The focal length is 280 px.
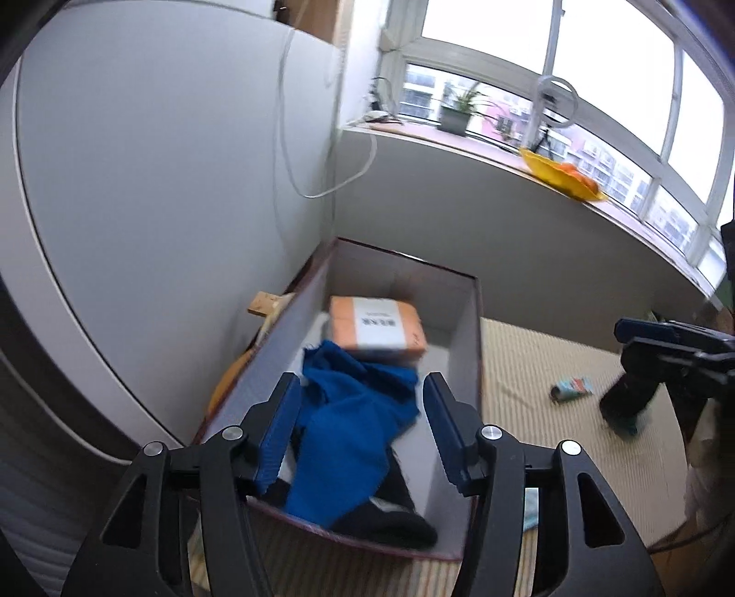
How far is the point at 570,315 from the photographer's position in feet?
2.291

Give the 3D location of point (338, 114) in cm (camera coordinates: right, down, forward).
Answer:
(-5.2, -43.5, 53.5)

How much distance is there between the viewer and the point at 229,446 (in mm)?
67

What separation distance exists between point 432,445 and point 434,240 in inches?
20.78

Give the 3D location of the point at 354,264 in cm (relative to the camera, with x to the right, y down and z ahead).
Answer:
(-0.9, -5.2, 35.8)

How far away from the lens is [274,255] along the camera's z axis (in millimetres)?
490

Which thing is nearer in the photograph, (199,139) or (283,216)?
(199,139)

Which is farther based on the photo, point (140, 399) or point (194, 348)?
point (194, 348)

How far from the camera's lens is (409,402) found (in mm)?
281

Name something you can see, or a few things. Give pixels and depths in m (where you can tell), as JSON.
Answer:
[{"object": "dark red box", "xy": [477, 322], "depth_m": 0.271}, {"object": "orange package", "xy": [376, 329], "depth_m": 0.314}, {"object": "small tube", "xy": [571, 388], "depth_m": 0.314}, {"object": "window sill", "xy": [490, 152]}, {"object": "blue cloth", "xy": [349, 432], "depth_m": 0.205}]

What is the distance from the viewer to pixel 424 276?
34.3 cm

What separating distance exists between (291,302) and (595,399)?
0.474 metres

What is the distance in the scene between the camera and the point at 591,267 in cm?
59.1

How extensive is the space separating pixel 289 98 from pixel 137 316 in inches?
14.56

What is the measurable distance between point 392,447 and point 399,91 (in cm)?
135.4

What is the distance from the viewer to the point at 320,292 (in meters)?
0.348

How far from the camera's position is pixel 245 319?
444 millimetres

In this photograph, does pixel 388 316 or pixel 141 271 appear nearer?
pixel 141 271
